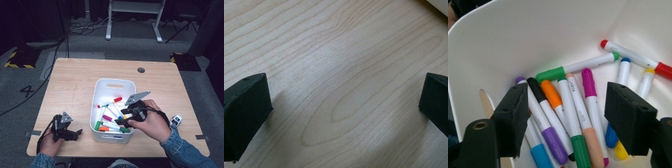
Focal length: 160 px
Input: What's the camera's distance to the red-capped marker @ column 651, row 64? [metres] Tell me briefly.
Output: Close to 0.238 meters.
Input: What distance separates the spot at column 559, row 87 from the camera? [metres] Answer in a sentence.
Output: The depth is 0.237 meters.
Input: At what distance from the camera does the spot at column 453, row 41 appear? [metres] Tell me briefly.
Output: 0.127 meters, roughly.
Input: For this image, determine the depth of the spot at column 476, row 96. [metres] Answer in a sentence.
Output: It's 0.135 meters away.
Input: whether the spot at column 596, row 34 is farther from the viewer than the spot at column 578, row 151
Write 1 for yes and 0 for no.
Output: 1
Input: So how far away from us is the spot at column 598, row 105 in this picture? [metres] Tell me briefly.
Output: 0.233 meters, roughly.
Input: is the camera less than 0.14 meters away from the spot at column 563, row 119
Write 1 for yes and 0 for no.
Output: 0
